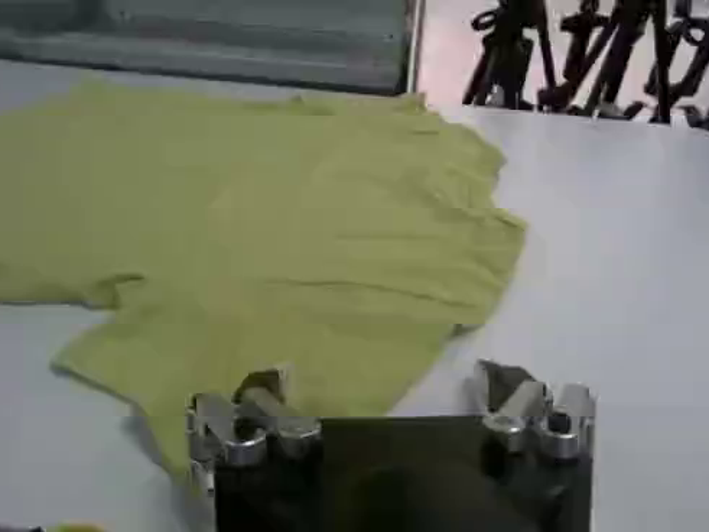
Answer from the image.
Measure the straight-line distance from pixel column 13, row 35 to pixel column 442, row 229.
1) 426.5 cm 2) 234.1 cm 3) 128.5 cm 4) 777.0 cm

3) 128.5 cm

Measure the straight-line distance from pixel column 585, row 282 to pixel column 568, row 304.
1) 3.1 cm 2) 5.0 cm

1) 3.1 cm

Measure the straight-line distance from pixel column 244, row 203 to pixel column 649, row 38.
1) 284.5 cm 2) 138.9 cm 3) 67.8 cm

2) 138.9 cm

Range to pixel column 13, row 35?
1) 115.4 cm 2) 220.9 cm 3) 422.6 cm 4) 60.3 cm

1) 115.4 cm

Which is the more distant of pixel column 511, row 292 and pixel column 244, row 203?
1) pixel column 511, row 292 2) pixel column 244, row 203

2) pixel column 244, row 203

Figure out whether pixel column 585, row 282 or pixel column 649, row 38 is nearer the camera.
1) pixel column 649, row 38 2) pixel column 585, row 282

2) pixel column 585, row 282

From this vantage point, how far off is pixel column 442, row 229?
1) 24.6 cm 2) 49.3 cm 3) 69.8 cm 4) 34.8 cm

4) 34.8 cm

